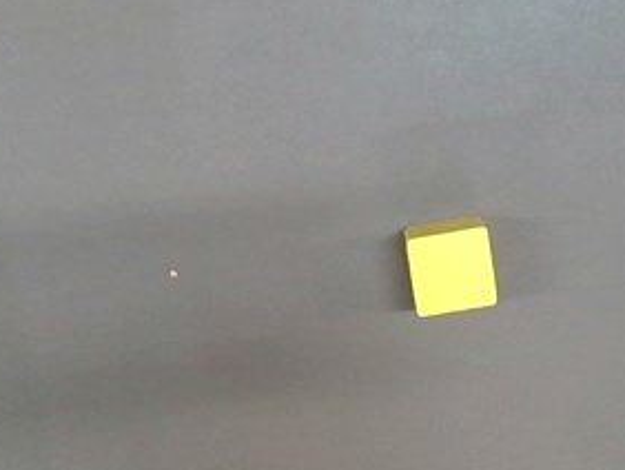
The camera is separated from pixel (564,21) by 0.529 metres.
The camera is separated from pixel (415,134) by 0.549 metres.
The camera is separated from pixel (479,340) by 0.569 metres.
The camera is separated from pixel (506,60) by 0.537 metres.
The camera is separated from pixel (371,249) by 0.565 metres.
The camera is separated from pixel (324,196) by 0.562 metres.
